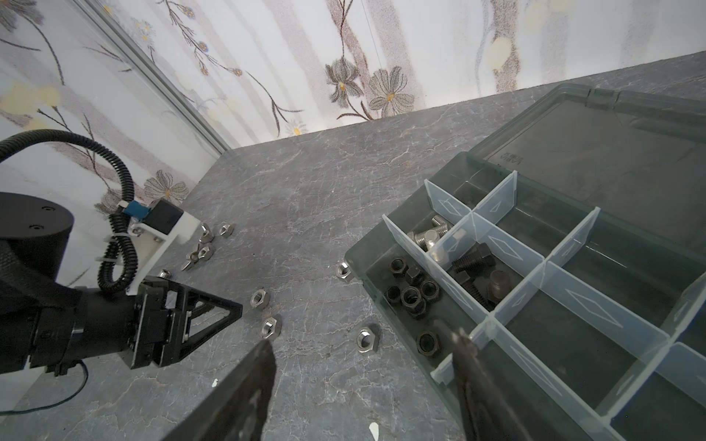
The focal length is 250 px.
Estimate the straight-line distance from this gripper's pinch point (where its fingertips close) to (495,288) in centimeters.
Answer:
18.7

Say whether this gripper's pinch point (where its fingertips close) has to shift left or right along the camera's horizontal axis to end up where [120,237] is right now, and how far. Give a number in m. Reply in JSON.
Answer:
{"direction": "left", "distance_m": 0.227}

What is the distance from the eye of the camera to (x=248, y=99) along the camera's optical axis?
65.8cm

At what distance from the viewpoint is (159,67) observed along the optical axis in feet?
2.178

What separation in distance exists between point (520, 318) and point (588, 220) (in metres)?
0.096

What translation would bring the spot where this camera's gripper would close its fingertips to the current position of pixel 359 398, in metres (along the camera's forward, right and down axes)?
(0.148, -0.002, 0.120)

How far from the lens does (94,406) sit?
37.7 centimetres

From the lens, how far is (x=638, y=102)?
30.3 cm

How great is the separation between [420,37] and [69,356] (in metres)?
0.574

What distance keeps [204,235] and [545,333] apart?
57.3cm

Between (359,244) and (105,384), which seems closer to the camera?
(359,244)

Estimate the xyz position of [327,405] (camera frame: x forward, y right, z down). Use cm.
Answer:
(25.0, -3.5, 18.2)

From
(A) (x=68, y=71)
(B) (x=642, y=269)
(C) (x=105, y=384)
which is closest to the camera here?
(B) (x=642, y=269)

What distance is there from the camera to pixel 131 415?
0.339 m

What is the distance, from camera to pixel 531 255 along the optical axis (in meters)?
0.210

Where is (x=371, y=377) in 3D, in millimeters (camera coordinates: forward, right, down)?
(249, 9, 156)

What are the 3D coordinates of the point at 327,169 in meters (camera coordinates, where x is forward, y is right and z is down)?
(0.504, -0.069, -0.081)

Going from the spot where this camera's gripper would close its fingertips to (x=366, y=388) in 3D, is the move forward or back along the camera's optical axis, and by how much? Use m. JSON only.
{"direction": "forward", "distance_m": 0.151}

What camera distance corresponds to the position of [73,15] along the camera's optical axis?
21.62 inches

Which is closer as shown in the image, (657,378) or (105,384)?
(657,378)

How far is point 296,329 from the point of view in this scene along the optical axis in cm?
31.6

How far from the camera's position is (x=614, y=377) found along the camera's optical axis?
182 millimetres

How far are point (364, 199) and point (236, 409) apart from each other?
0.344m

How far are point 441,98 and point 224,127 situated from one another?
0.638 m

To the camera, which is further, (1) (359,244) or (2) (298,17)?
(2) (298,17)

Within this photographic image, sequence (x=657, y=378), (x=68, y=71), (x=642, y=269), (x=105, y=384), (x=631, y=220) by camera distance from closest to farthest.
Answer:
(x=657, y=378) < (x=642, y=269) < (x=631, y=220) < (x=105, y=384) < (x=68, y=71)

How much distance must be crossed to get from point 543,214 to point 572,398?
0.164 meters
